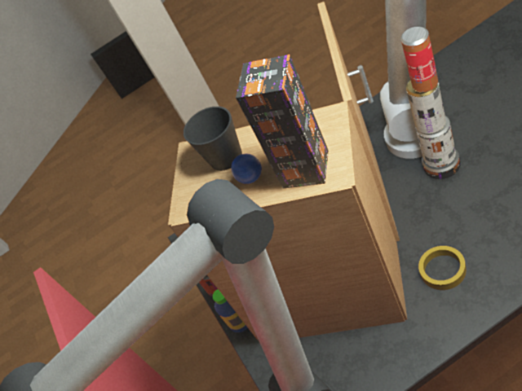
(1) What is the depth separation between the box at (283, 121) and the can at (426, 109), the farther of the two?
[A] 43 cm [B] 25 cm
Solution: [A]
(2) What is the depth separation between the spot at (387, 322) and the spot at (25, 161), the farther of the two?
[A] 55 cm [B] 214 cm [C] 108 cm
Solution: [B]
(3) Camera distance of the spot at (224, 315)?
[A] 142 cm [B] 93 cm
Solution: [A]
